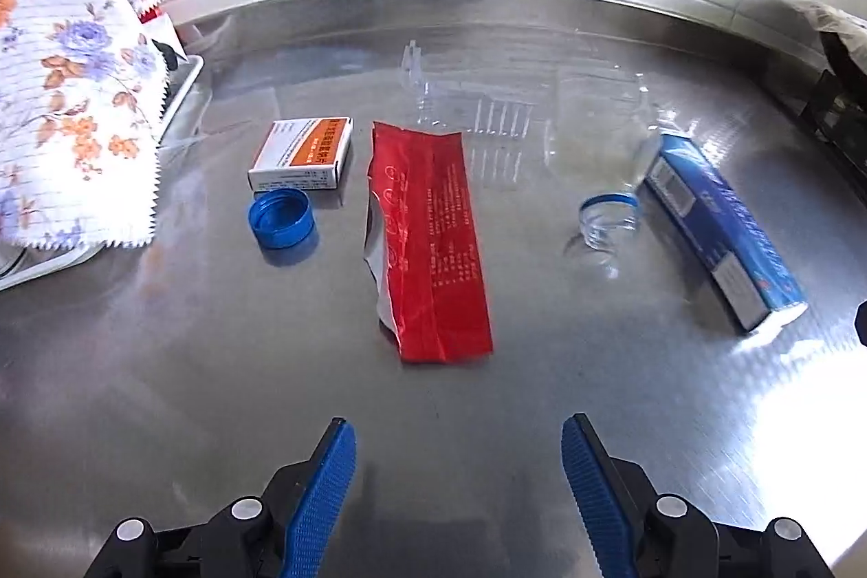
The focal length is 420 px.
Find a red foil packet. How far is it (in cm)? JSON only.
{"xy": [434, 251], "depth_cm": 18.2}
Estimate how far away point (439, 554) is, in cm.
12.6
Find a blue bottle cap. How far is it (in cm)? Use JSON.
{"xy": [281, 218], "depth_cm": 19.4}
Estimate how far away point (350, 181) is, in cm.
21.4
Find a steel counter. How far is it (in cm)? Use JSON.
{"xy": [462, 416], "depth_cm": 15.3}
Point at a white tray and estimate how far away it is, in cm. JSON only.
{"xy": [183, 93], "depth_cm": 24.7}
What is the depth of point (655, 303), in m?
0.186
